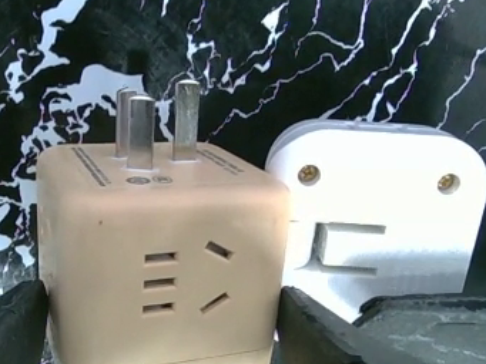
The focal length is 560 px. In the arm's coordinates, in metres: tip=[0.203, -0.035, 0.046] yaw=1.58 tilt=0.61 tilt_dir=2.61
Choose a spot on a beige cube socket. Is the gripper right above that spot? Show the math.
Beige cube socket: pixel (154, 269)
Where the gripper would land: (162, 303)
Offset right in the image ≈ -0.009 m
Offset up in the image ≈ 0.018 m
Image right, in the arm's axes = (cos(yaw), sin(yaw)) = (cos(1.58), sin(1.58)) = (-0.009, 1.000)
Image up, in the arm's axes = (-sin(yaw), cos(yaw)) = (-1.000, -0.009)
Move = offset right * image right + offset up * image up = -0.009 * (-0.009, 1.000) + 0.018 * (-1.000, -0.009) = (-0.018, -0.009) m
New position = tip + move = (0.203, -0.035) + (-0.018, -0.009) = (0.185, -0.044) m
Distance to move = sqrt((-0.018)^2 + (-0.009)^2) = 0.02012 m
Lined up (within 0.02 m)? 0.02012 >= 0.02, so no
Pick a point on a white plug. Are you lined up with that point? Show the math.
White plug: pixel (382, 227)
Where the gripper would land: (162, 303)
Offset right in the image ≈ 0.059 m
Offset up in the image ≈ 0.018 m
Image right, in the arm's axes = (cos(yaw), sin(yaw)) = (cos(1.58), sin(1.58)) = (-0.009, 1.000)
Image up, in the arm's axes = (-sin(yaw), cos(yaw)) = (-1.000, -0.009)
Move = offset right * image right + offset up * image up = 0.059 * (-0.009, 1.000) + 0.018 * (-1.000, -0.009) = (-0.019, 0.059) m
New position = tip + move = (0.203, -0.035) + (-0.019, 0.059) = (0.184, 0.024) m
Distance to move = sqrt((-0.019)^2 + 0.059^2) = 0.062 m
Lined up (within 0.02 m)? 0.062 >= 0.02, so no
